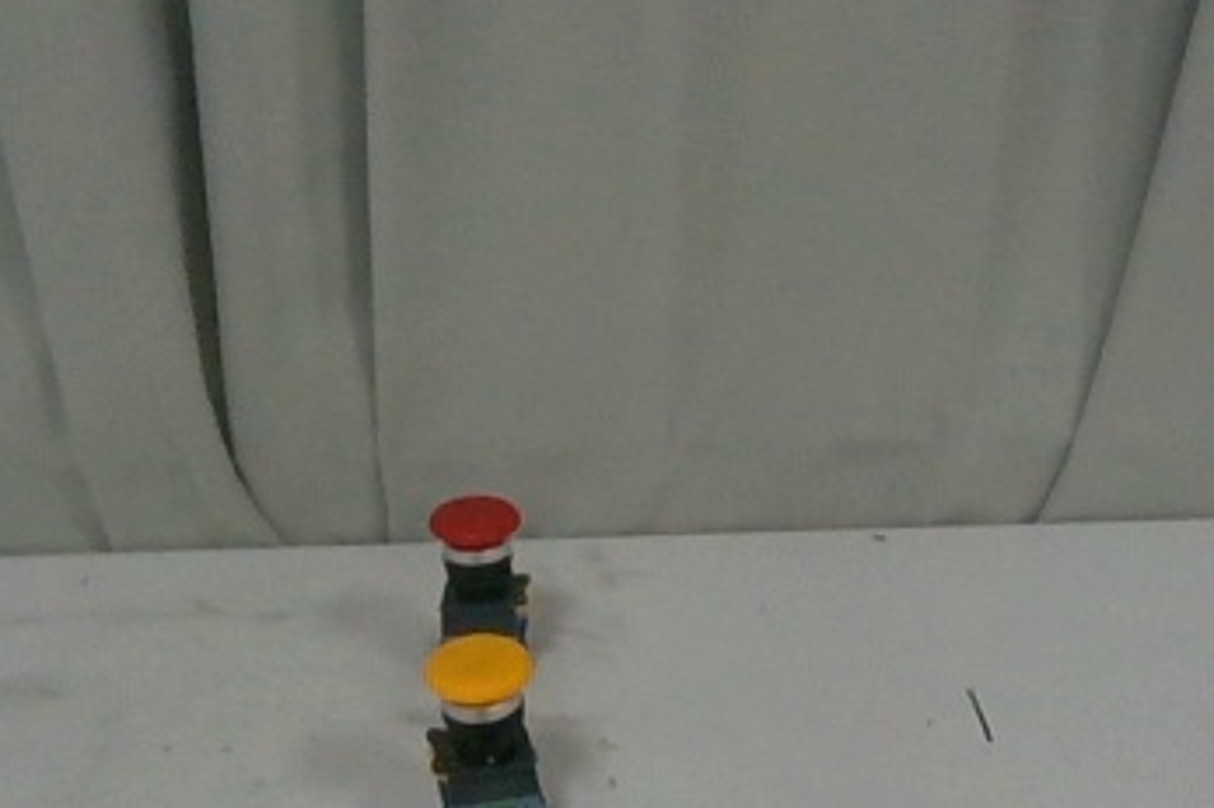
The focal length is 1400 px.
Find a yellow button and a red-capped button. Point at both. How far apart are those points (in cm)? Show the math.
Yellow button: at (477, 673), depth ≈ 47.9 cm
Red-capped button: at (477, 519), depth ≈ 57.3 cm
Difference in the image plane ≈ 5.9 cm
Depth difference = 57.3 - 47.9 = 9.4 cm
Straight-line distance = √(difference in the image plane² + depth difference²) = √(5.9² + 9.4²) = 11.1 cm
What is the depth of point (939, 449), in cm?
67.9
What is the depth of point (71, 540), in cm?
69.7
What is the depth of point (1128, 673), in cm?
60.0
